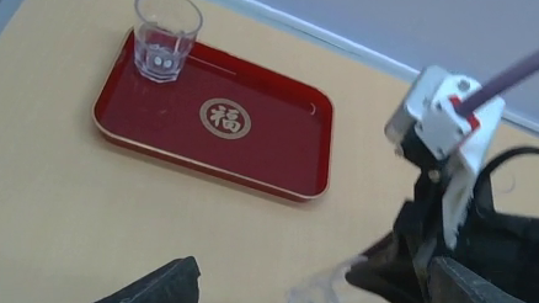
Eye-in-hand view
remaining stroke from fingertips to the gold sign: 13 in.
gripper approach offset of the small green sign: Small green sign not found.
red tray (x, y): (292, 147)
